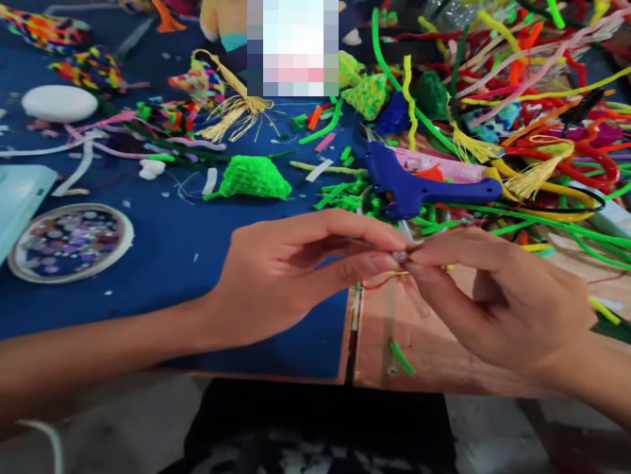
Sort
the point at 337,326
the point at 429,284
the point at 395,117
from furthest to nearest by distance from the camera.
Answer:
the point at 395,117 > the point at 337,326 > the point at 429,284

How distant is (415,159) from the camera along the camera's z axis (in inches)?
11.32

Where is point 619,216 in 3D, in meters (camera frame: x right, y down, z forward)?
(0.285, -0.024, 0.250)

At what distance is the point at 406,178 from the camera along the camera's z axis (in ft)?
0.825

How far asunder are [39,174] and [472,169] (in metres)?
0.400

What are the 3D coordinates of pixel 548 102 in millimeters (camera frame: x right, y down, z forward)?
(243, -186, 271)

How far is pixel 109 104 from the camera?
0.335 meters

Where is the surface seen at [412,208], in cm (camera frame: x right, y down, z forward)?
(8.2, -3.2, 24.6)

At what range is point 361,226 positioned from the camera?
0.434 feet

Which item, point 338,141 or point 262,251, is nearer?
point 262,251

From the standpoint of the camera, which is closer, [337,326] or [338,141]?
[337,326]

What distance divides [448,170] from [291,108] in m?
0.199

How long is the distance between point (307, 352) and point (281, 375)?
2.5 centimetres

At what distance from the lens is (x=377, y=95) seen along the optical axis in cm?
28.4

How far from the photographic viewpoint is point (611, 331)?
0.747 feet

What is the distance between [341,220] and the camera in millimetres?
133

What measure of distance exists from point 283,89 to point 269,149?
6.02 inches

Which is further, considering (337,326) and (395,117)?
(395,117)

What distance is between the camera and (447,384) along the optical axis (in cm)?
22.1

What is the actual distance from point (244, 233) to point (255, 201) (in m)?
0.154

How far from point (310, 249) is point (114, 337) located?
119 millimetres

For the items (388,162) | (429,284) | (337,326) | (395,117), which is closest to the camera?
(429,284)

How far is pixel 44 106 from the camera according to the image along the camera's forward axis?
1.056ft
